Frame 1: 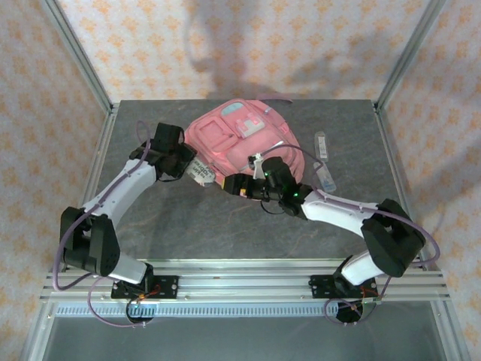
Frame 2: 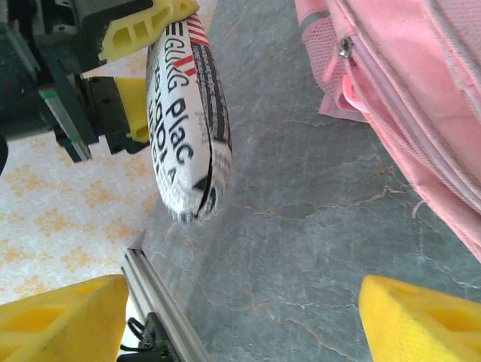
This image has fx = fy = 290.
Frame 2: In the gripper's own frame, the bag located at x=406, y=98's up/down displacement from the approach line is 45 mm up.
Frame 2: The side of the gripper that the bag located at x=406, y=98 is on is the right.
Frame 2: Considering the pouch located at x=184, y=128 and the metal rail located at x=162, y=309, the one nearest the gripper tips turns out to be the pouch.
